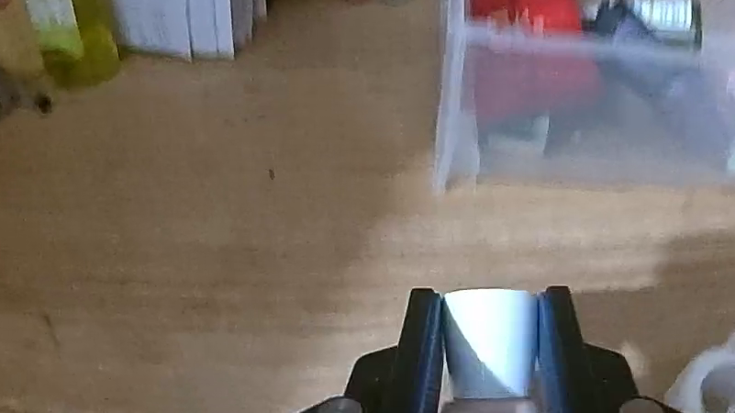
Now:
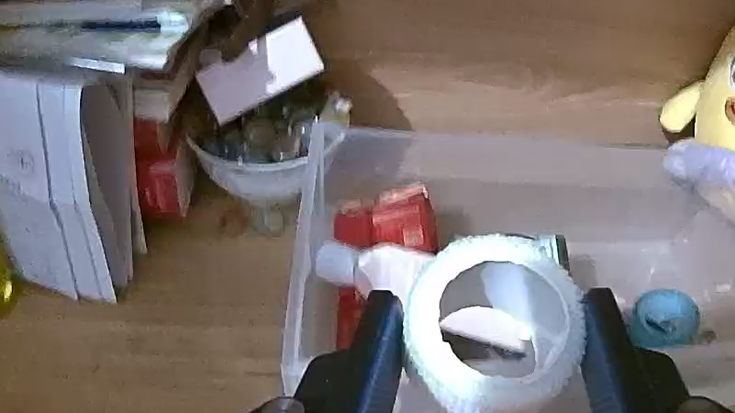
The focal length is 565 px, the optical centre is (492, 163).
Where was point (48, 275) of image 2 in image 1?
[159, 36]
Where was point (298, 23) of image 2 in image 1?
out of view
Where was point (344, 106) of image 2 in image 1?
out of view
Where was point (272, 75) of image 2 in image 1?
out of view
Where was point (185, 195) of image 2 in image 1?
out of view
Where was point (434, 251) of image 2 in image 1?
out of view
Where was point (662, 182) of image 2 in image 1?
out of view
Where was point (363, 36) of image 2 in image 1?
out of view
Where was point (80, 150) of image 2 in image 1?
out of view
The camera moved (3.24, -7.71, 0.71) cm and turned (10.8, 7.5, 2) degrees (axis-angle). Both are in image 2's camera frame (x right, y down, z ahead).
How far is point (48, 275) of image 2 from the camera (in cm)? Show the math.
In image 1: (159, 36)
Lens distortion: too large to triangulate
Depth by eye ≈ 23.8 cm
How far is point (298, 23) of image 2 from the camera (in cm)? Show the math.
In image 1: out of view, so can't triangulate
Depth by eye ≈ 30.3 cm
